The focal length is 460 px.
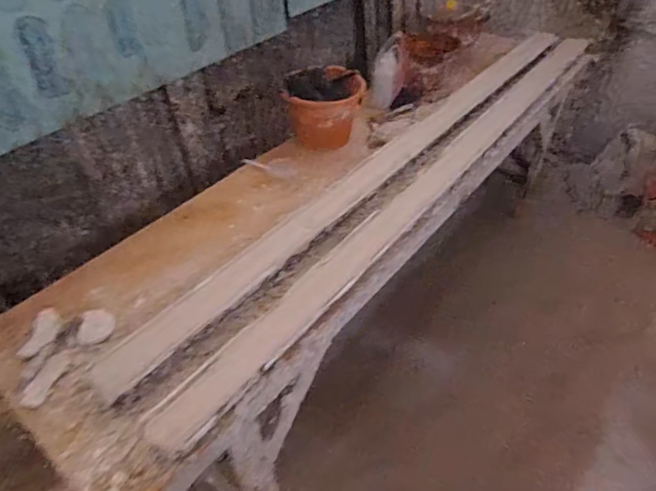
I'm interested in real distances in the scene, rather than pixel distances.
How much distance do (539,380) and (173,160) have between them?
1.751m

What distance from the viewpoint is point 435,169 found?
1360mm

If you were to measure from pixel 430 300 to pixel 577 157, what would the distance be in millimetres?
1217

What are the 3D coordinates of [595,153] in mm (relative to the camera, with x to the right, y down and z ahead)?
(1420, -492, 2452)

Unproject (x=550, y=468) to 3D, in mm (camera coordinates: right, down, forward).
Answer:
(804, 807, 1667)

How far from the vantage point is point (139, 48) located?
4.878ft

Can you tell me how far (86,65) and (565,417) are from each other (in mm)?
2088

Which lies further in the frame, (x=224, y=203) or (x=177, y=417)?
(x=224, y=203)

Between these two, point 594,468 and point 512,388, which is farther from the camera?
point 512,388

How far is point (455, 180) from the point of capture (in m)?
1.343

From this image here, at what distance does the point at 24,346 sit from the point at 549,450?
5.717ft

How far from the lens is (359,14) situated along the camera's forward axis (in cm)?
222.4

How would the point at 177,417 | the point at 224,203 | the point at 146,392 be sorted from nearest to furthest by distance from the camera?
the point at 177,417 < the point at 146,392 < the point at 224,203

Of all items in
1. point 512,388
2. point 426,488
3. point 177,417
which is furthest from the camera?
point 512,388

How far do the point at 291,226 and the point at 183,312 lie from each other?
0.328 metres

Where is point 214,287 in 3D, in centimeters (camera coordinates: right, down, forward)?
(-25.9, 9.5, 105.3)

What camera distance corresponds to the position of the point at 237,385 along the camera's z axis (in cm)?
86.9

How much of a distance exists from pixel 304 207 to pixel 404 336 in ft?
3.445

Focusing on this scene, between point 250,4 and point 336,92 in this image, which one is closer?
point 336,92

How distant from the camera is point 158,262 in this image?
1193mm

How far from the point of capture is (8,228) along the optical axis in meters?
1.474

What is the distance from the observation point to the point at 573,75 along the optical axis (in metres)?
1.936

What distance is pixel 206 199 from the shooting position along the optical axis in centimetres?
132.2
